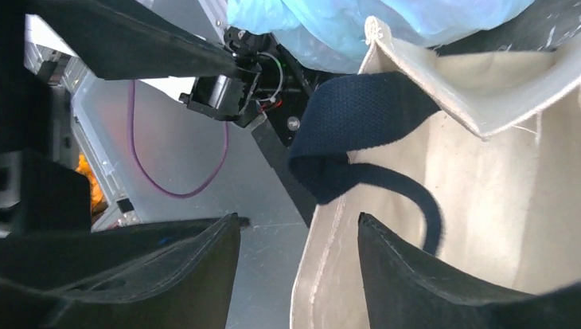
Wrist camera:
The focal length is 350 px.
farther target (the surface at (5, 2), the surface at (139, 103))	the surface at (139, 103)
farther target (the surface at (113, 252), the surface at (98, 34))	the surface at (98, 34)
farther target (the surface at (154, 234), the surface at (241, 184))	the surface at (241, 184)
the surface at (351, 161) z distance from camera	0.186m
